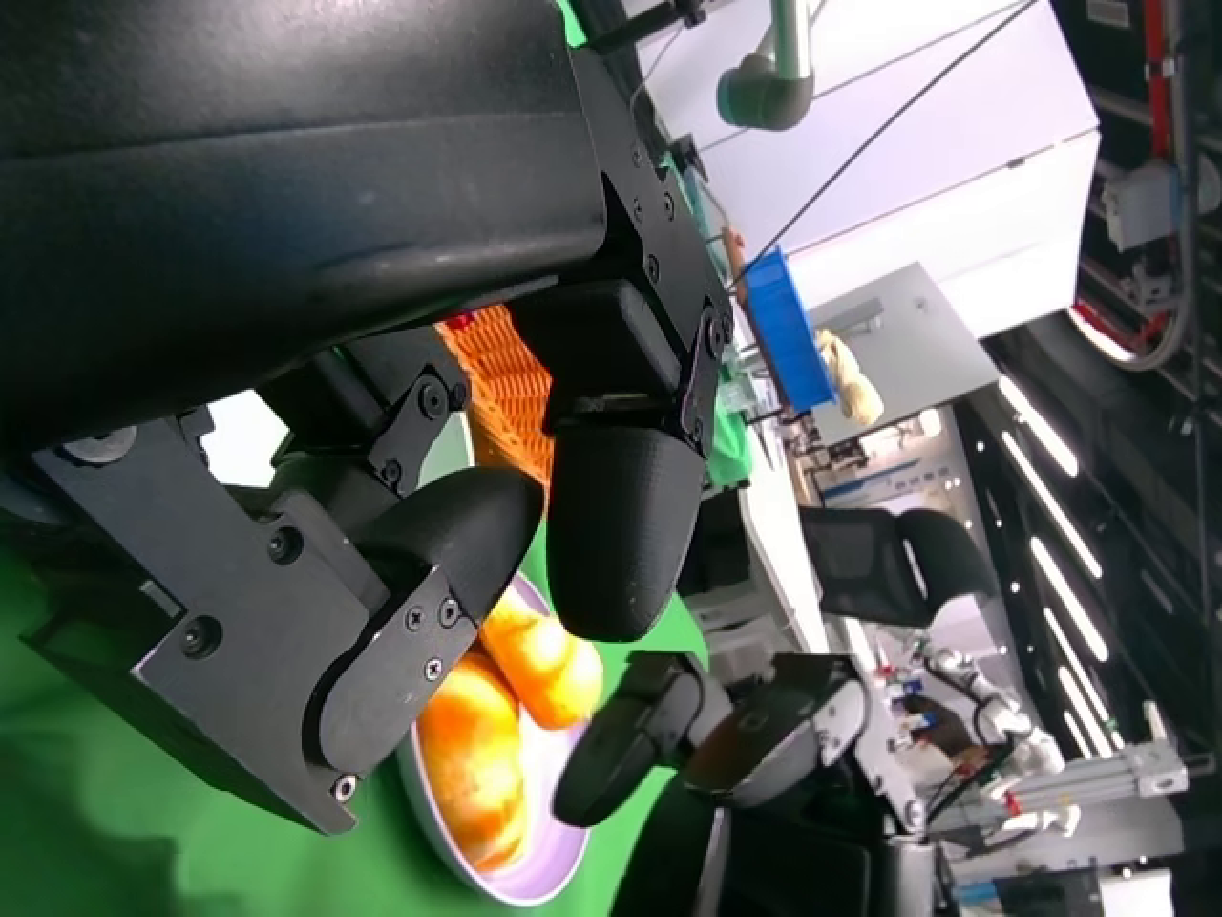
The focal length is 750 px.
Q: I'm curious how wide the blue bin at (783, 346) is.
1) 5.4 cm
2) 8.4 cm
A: 2)
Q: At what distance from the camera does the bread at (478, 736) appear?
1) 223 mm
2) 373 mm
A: 2)
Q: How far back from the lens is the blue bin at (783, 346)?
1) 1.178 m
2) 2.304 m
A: 1)
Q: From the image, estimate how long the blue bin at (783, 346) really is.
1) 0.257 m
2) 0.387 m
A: 1)
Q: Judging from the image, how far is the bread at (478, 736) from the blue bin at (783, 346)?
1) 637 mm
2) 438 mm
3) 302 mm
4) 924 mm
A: 4)
